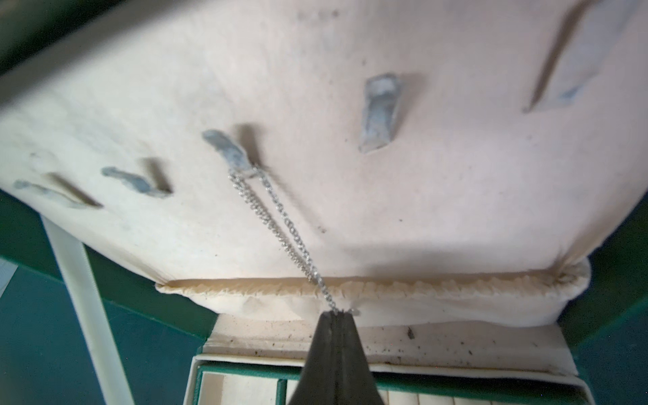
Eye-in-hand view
Seen from the wrist camera, the lid hook @ (x=228, y=150) is offset from the fingertips by 1.2 inches to the left.
In the gripper's own frame, the lid hook @ (x=228, y=150)'s up/down displacement from the approach line is 2.8 inches up.
